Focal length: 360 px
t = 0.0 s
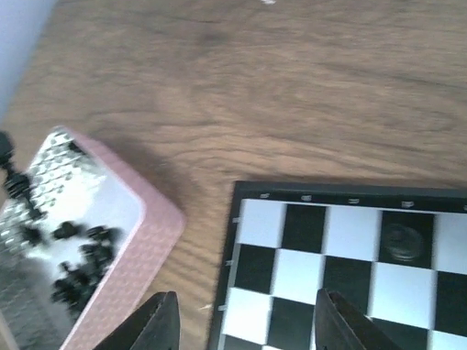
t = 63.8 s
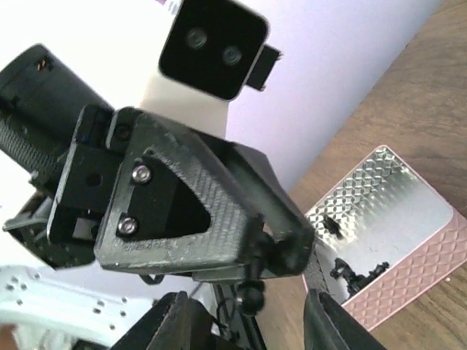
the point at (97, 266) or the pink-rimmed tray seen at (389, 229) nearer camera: the pink-rimmed tray seen at (389, 229)
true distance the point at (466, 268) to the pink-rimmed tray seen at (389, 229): 106 millimetres
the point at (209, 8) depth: 159 millimetres
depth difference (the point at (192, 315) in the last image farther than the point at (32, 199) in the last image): 140 millimetres
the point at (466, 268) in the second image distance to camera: 316 millimetres
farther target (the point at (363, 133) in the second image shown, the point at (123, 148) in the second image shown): the point at (363, 133) in the second image shown
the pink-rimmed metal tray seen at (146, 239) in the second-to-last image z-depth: 279 millimetres
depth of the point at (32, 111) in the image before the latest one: 490 millimetres
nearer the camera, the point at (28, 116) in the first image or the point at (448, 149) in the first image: the point at (448, 149) in the first image
